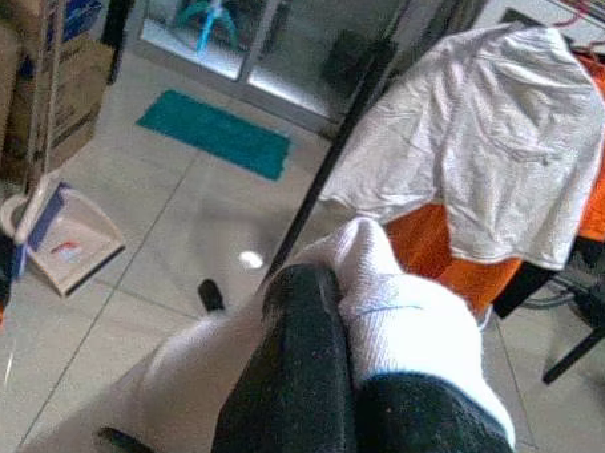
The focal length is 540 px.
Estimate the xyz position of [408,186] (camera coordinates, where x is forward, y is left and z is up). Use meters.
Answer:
(1.104, -0.214, 0.080)

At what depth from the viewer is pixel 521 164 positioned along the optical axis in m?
1.03

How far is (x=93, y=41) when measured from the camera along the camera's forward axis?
1410 millimetres

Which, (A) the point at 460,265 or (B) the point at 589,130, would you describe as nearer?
(B) the point at 589,130

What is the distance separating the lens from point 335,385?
2.53 inches

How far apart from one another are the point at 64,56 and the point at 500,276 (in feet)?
3.62

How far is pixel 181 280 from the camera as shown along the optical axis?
4.270ft

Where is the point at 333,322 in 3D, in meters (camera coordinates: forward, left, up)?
(0.077, -0.004, -0.014)

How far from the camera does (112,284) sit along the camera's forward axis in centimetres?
121.5

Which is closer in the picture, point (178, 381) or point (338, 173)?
point (178, 381)

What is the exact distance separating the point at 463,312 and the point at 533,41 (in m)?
1.00

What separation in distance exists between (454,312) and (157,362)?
84 millimetres

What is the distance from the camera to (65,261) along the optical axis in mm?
1199

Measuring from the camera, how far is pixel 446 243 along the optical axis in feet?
4.09

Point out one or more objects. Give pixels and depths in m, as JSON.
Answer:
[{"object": "white cloth", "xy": [406, 312], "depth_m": 0.075}]

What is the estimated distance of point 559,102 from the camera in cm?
99.5

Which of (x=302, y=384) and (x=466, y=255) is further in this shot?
(x=466, y=255)

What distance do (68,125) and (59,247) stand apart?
13.79 inches
